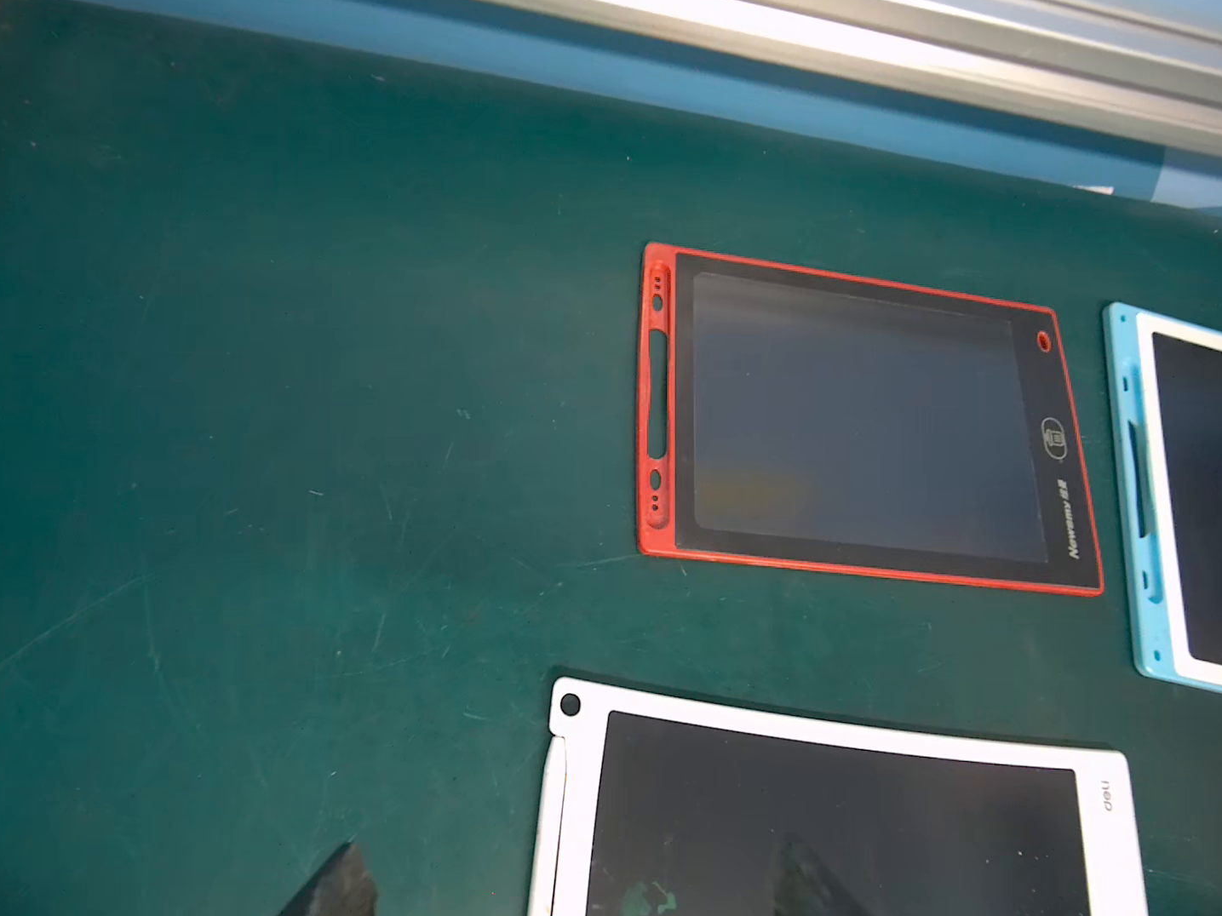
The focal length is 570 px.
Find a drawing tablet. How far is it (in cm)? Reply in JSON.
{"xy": [858, 419], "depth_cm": 27.0}
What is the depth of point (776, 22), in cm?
23.9
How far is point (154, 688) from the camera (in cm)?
20.3
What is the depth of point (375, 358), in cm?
24.3
